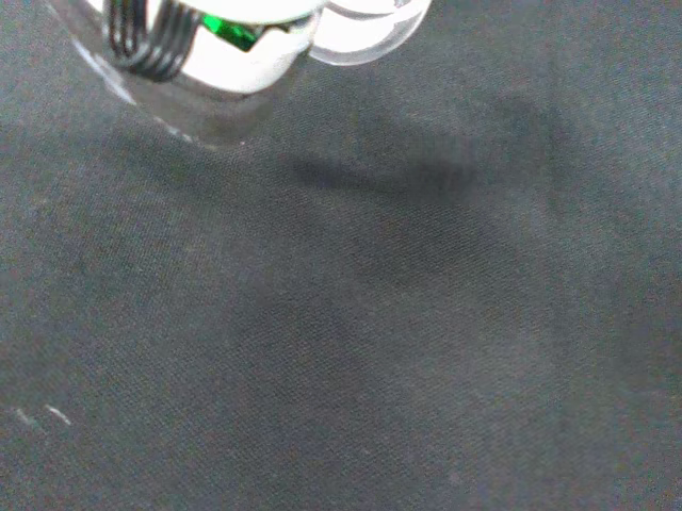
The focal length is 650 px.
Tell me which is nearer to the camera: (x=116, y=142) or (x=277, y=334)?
(x=277, y=334)

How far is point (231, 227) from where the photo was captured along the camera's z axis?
150 mm

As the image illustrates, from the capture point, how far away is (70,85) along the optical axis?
16.8 centimetres

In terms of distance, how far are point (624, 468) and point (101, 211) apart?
0.407 feet

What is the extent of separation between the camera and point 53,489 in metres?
0.12

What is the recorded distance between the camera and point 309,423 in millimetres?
129

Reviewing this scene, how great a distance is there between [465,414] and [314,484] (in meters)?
0.03

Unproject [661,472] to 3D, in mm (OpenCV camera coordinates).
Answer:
(63, 43, 130)

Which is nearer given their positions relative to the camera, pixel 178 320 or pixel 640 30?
pixel 178 320

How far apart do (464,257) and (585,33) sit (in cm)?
8.9

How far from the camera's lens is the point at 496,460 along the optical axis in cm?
12.8

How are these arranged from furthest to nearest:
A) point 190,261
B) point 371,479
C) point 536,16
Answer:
point 536,16 → point 190,261 → point 371,479

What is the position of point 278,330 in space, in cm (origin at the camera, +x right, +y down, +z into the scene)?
(-1.4, 1.6, 13.8)

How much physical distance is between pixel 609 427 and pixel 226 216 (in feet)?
0.31

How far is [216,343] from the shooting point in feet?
0.45

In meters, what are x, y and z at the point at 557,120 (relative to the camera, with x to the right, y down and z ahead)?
(0.057, -0.036, 0.175)

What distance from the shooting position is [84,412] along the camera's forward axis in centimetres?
12.7

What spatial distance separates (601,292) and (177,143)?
0.11m

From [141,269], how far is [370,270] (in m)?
0.05

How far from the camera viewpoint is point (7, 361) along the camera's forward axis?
130mm

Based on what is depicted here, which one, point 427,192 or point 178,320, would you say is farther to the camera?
point 427,192

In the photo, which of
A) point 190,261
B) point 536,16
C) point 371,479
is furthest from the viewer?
point 536,16

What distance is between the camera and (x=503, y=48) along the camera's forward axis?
0.614 feet
